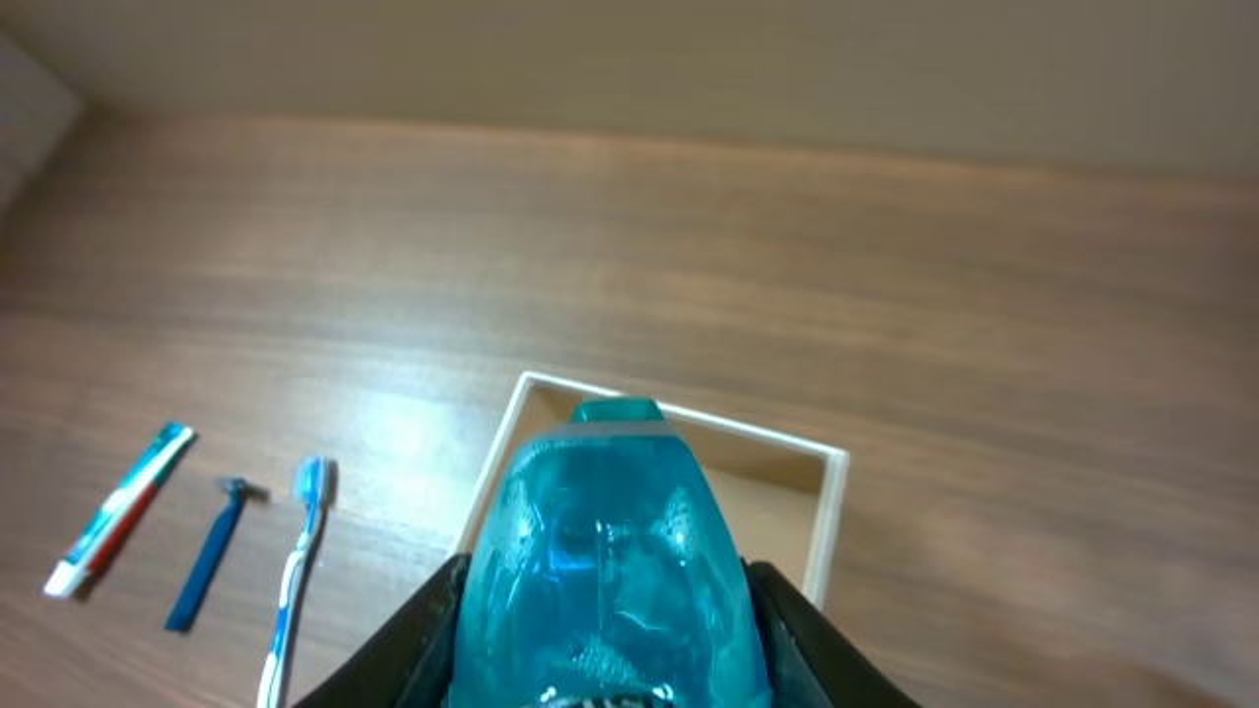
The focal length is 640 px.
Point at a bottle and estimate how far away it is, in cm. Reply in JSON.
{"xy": [604, 610], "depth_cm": 7.5}
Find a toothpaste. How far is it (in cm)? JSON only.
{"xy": [115, 518], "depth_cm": 49.1}
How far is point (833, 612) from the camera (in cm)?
38.7
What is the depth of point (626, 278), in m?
0.52
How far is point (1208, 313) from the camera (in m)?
0.42
